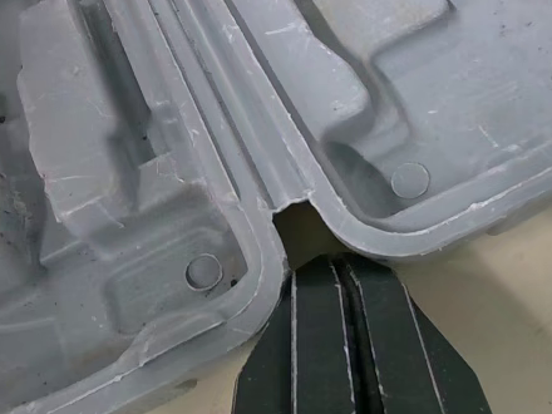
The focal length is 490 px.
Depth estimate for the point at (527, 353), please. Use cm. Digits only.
9.6
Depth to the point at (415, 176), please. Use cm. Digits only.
10.2
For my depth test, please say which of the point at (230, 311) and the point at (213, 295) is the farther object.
point at (213, 295)
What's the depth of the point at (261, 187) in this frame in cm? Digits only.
9.2
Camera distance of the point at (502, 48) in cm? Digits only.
11.0
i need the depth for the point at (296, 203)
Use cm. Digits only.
9.2
